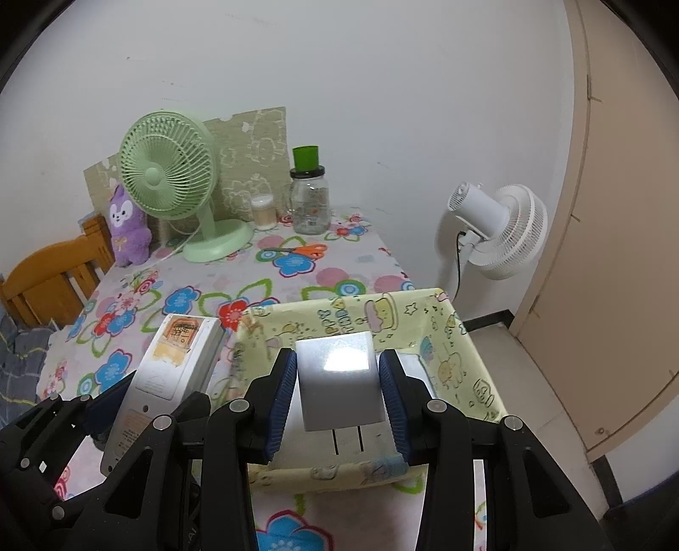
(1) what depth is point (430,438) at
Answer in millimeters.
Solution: around 65mm
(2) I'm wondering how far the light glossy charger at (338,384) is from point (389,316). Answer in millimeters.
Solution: around 148mm
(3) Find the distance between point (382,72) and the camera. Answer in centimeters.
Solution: around 45.6cm
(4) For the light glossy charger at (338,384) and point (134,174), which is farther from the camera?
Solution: point (134,174)
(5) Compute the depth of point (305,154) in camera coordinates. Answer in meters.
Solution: around 0.449m
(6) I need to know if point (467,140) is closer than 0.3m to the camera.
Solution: nope
